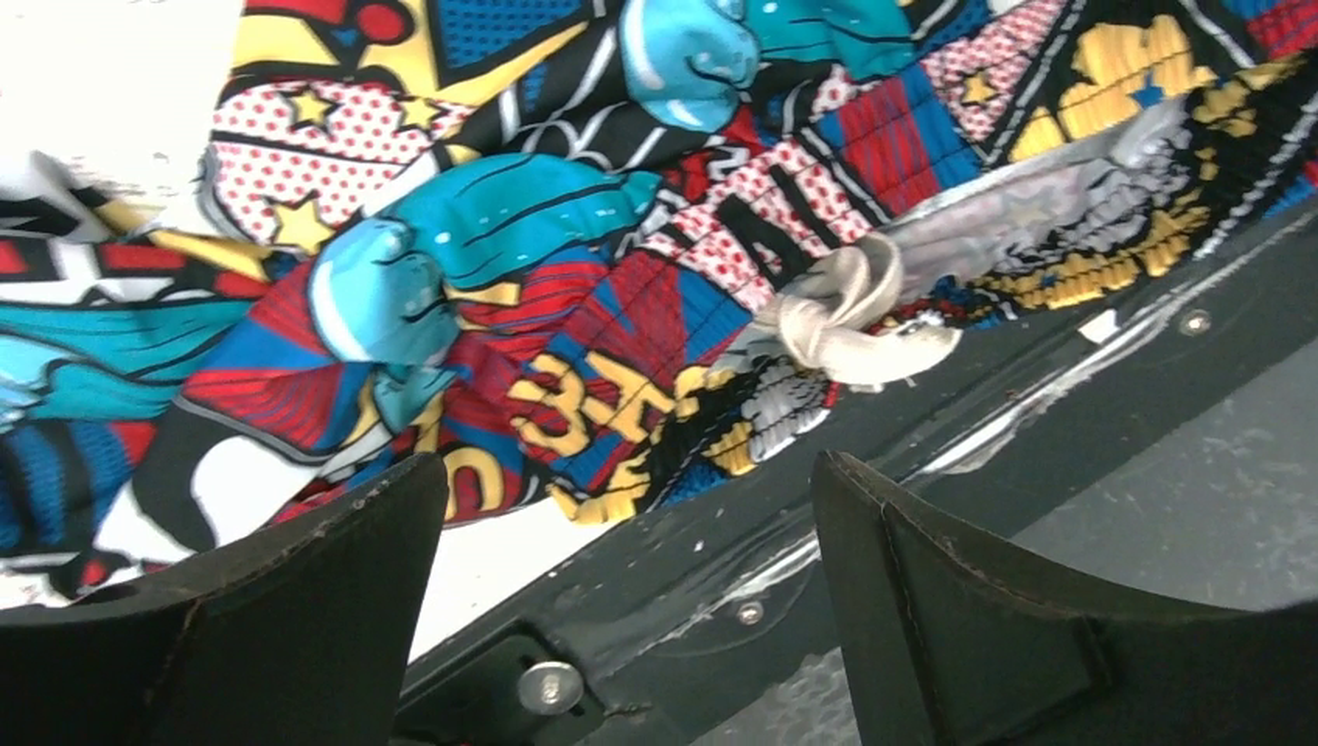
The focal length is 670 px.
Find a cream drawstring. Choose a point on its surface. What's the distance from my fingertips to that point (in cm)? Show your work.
Where the fingertips would meet: at (632, 466), depth ≈ 14.9 cm
Cream drawstring: at (840, 302), depth ≈ 21.3 cm
Forward = object depth - fingertip depth = 21.3 - 14.9 = 6.4 cm
Right of the fingertips ≈ 6.3 cm
Down from the fingertips ≈ -4.4 cm
Total distance = √(forward² + right² + down²) = √(6.4² + 6.3² + (-4.4)²) = 10.0 cm
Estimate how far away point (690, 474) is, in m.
0.234
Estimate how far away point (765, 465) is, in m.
0.301
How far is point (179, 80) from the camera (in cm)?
20.0
